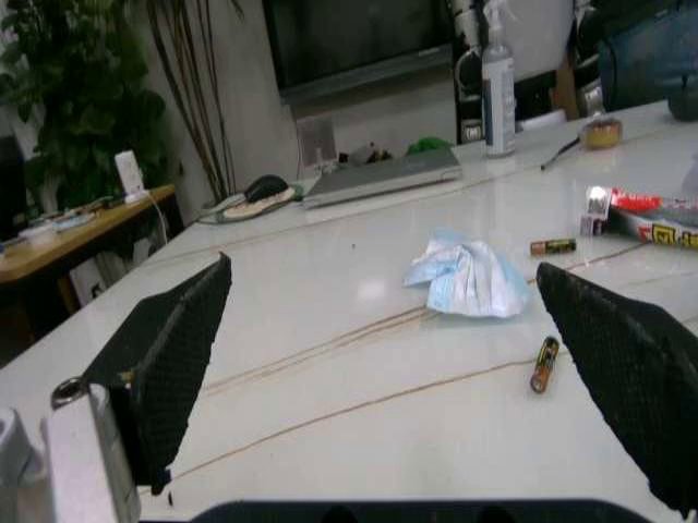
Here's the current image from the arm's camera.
| the point at (546, 216) observed depth | 44.2 cm |
| dist the point at (244, 481) to the point at (497, 236) | 34.6 cm |
| the point at (586, 26) z distance from camera | 84.8 cm |
| sensor-to-point at (62, 119) distance | 213.0 cm |
| the point at (370, 69) farther than the point at (244, 481) by | 194.6 cm |
| distance from the point at (62, 119) to the point at (546, 216) | 267.6 cm |
| nearer the camera, the point at (176, 421) or the point at (497, 236) | the point at (176, 421) |
